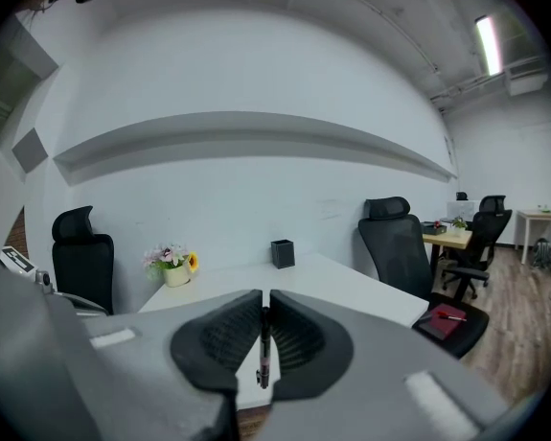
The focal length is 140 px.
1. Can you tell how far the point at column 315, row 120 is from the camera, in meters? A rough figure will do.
Estimated at 0.65 m.
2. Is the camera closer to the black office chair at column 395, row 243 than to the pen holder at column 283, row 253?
no
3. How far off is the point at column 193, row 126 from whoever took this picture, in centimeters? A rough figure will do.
Around 55 cm.
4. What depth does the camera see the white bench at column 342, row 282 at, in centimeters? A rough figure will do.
I'd say 48 cm.
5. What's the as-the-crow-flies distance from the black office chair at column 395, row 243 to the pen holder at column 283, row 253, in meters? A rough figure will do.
It comes to 0.75 m.
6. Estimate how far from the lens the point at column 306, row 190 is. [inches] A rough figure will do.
Its depth is about 32 in.
